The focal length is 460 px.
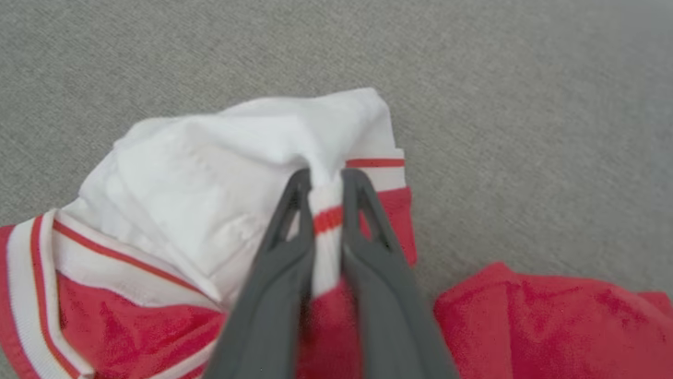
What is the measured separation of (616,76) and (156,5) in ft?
0.851

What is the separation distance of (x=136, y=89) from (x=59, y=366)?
127mm

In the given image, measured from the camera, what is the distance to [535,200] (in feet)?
0.729

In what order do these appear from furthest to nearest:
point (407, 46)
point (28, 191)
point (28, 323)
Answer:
point (407, 46) > point (28, 191) > point (28, 323)

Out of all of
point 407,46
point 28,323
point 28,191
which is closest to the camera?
point 28,323

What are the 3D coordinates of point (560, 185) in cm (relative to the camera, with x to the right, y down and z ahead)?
(11.1, -0.2, 22.6)

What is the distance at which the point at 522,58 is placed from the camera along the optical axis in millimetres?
247

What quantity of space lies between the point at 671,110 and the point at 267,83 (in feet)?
0.737

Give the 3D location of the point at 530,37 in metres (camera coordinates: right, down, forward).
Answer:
(0.111, -0.087, 0.253)

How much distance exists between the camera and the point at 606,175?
231mm

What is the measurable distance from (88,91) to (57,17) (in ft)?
0.165

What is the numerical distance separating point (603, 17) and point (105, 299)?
0.307 meters

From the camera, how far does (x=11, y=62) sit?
0.217 m

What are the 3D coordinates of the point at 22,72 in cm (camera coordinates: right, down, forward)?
(-16.0, -5.9, 21.7)

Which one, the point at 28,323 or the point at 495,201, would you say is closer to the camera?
the point at 28,323

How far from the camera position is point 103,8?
9.02 inches

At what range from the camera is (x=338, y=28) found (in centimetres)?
24.0

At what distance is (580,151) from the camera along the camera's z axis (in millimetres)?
233

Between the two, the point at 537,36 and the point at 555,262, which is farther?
the point at 537,36

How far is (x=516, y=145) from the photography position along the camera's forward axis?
23.0cm

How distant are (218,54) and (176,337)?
138 millimetres

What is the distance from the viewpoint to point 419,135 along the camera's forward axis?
0.226 metres
